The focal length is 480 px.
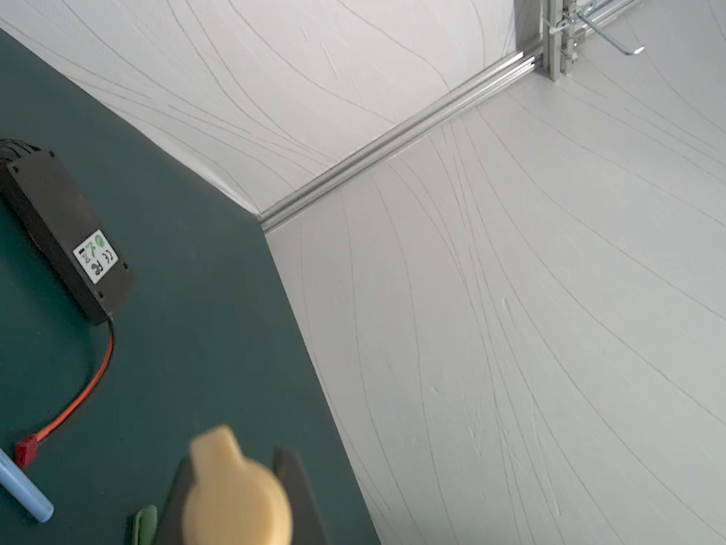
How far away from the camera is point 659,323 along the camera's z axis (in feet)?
2.596

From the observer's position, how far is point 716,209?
805 mm

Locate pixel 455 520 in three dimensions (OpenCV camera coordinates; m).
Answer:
(0.114, 0.321, 0.793)

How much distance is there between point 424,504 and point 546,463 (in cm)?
17.5

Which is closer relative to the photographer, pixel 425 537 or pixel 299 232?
pixel 425 537

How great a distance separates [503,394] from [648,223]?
304 millimetres

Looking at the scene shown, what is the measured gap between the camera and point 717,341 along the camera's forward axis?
77.2cm

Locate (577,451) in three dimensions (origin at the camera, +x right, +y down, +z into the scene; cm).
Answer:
(26.5, 21.4, 77.9)

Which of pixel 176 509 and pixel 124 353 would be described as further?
pixel 124 353

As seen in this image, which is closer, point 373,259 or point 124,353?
point 124,353

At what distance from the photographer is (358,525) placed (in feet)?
2.322

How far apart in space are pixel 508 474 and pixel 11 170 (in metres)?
0.735

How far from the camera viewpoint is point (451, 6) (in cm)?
72.6

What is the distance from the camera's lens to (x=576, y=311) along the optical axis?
817 millimetres

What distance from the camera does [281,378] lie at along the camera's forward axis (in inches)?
27.09

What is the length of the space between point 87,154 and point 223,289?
252 millimetres

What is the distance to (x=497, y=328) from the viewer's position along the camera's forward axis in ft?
2.747

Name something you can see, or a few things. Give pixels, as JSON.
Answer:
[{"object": "tan cap", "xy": [236, 518]}]
